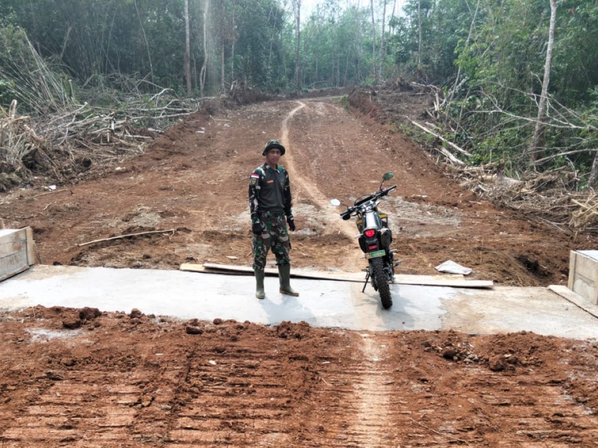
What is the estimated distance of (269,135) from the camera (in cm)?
1867

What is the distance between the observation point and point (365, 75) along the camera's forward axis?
178 ft

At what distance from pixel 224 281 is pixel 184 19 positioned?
26211mm

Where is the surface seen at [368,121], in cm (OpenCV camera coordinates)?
(312, -459, 2115)

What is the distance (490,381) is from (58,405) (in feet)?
10.3

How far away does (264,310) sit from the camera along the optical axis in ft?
16.4

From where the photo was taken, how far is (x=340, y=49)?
50.6 meters

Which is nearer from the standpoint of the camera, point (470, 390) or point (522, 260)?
point (470, 390)

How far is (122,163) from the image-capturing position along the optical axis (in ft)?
44.9

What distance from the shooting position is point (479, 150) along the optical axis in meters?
14.4

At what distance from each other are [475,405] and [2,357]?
3689 mm

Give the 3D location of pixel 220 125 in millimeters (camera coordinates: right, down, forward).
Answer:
(-3502, -4413, 20938)

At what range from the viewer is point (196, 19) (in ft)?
97.3

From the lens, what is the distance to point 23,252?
5948 millimetres

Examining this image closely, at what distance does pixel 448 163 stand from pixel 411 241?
21.7 ft

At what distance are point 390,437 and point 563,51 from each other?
45.3ft

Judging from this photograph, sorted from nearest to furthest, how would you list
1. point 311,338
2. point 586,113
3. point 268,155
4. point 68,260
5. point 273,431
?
point 273,431 < point 311,338 < point 268,155 < point 68,260 < point 586,113

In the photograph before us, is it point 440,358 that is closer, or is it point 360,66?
point 440,358

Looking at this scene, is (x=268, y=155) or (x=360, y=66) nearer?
(x=268, y=155)

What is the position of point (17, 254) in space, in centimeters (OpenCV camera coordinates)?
(-352, 38, 582)

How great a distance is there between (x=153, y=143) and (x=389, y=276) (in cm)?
1252

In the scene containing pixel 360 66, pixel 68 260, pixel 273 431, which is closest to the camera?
pixel 273 431

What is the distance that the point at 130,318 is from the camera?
15.0 ft
